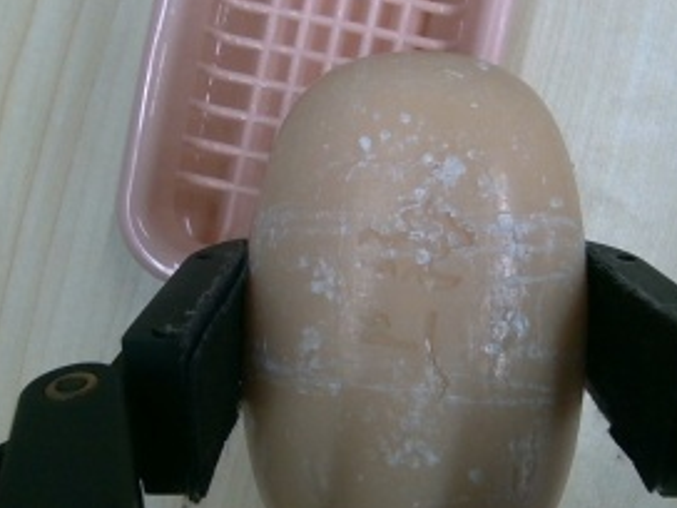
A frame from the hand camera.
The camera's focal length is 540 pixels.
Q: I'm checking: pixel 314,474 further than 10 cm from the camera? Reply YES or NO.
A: NO
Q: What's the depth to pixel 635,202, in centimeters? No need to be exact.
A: about 16 cm
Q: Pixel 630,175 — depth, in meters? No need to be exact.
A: about 0.16 m
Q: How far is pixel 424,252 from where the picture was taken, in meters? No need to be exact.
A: about 0.07 m
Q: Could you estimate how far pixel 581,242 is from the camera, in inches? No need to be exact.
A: about 3 in
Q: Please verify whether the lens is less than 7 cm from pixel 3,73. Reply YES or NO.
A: NO
